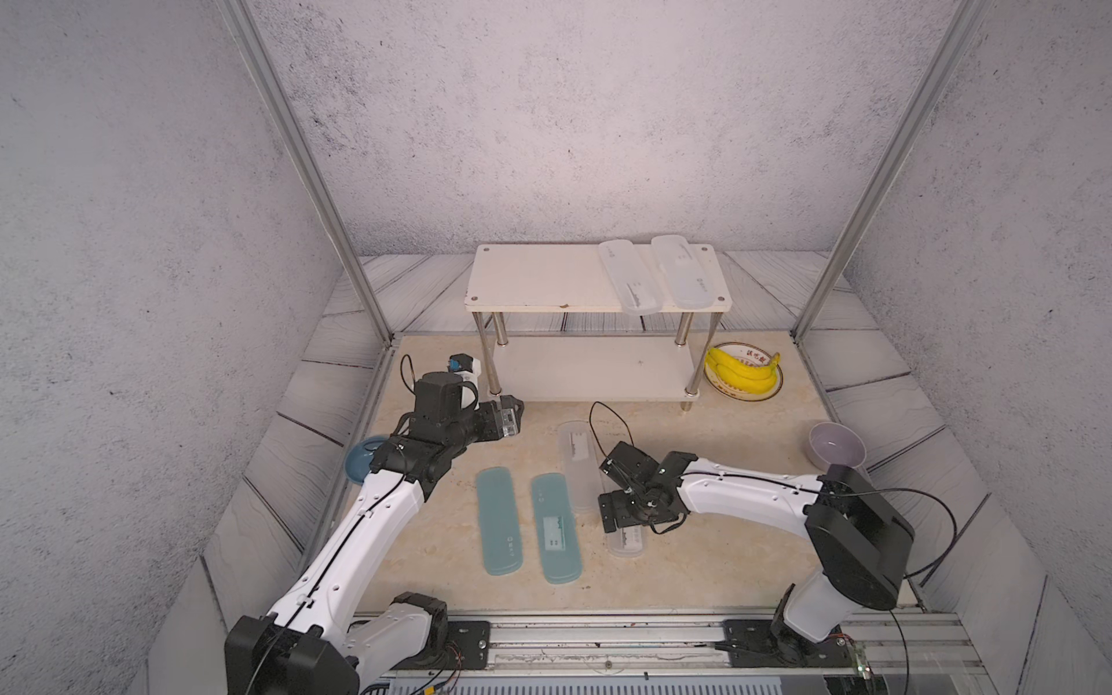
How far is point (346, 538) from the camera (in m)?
0.46
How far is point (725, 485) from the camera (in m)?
0.56
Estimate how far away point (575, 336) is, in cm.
126.0
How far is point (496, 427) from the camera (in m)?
0.70
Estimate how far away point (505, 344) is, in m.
1.13
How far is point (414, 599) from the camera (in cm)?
68.8
